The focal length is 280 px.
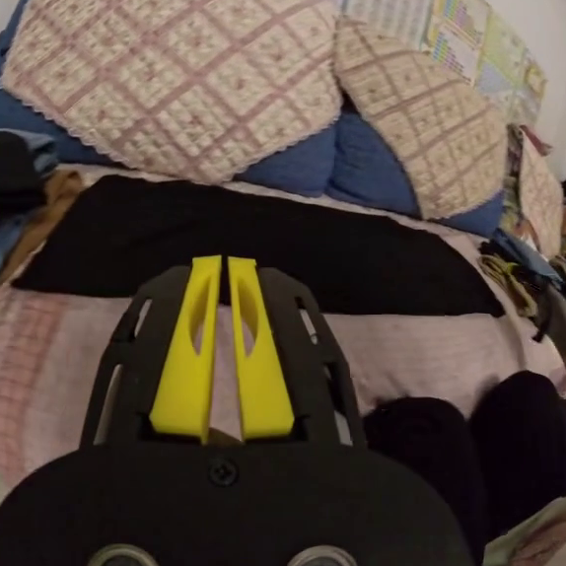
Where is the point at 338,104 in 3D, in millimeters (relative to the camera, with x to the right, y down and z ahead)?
(247, -686, 952)

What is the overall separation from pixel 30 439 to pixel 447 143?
5.407 ft

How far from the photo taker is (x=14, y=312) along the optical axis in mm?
299

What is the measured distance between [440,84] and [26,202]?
1.606m

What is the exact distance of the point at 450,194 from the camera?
3.965 ft

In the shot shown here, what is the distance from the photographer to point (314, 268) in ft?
2.145

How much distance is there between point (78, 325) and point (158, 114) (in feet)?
2.196

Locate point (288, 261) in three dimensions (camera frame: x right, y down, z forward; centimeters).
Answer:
(1.3, -4.8, 63.6)

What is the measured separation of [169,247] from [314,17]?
102.0 cm

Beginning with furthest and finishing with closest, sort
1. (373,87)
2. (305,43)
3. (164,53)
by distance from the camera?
(373,87) > (305,43) > (164,53)

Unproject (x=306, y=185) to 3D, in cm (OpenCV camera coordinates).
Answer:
(9.6, -36.3, 101.5)

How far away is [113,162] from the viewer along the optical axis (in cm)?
71.3

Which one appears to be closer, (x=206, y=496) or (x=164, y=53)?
(x=206, y=496)

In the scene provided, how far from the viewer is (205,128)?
74.7cm

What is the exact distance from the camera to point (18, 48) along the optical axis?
16.15 inches

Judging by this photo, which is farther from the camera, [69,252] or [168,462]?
[69,252]

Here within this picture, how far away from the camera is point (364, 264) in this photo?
74.5cm

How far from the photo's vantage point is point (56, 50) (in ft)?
1.573

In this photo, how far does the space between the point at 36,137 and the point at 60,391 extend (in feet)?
1.743

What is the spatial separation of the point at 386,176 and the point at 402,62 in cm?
53.0

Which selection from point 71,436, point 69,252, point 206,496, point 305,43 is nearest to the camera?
point 206,496

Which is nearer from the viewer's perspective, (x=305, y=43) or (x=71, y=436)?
(x=71, y=436)

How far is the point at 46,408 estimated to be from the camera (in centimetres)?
24.4
